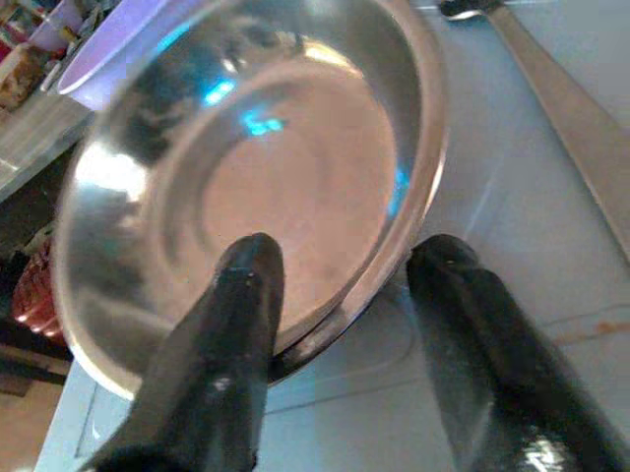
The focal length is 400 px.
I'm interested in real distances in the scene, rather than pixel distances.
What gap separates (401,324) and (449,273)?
2.4cm

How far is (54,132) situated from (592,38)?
0.583 metres

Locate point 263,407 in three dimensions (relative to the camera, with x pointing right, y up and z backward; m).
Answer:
(-0.010, -0.035, -0.078)

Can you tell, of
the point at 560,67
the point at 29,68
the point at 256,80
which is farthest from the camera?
the point at 29,68

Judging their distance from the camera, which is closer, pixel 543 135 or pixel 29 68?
pixel 543 135

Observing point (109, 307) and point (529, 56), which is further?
point (109, 307)

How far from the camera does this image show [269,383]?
0.086 meters

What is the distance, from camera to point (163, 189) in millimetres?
183

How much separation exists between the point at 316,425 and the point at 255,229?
78mm

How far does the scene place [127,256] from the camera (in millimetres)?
169

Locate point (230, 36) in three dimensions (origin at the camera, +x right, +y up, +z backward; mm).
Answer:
(-38, 85, -174)

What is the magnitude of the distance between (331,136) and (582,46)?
0.082 meters

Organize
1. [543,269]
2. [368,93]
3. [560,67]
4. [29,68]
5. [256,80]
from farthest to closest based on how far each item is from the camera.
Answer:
[29,68], [256,80], [368,93], [560,67], [543,269]

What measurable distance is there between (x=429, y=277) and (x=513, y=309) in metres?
0.018

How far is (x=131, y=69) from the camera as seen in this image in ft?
0.598

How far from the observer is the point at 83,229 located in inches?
6.70

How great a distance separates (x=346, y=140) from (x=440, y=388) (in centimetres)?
9.5

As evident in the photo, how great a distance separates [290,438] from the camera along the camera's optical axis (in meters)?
0.101

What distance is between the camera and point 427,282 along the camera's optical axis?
85 mm

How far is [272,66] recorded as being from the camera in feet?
0.578

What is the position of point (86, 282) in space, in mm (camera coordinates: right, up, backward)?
(-93, -21, -158)

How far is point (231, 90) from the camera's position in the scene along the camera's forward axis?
0.185 m

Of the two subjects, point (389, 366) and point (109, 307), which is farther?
point (109, 307)
